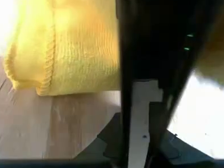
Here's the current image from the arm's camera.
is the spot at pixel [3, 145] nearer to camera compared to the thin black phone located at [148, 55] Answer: no
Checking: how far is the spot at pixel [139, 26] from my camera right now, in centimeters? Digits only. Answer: 4.4
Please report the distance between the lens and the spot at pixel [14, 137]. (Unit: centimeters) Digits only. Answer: 13.0
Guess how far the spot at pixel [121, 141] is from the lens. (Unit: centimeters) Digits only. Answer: 6.9
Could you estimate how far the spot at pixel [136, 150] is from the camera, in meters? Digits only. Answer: 0.069
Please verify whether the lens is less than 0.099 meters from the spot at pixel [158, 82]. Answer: yes
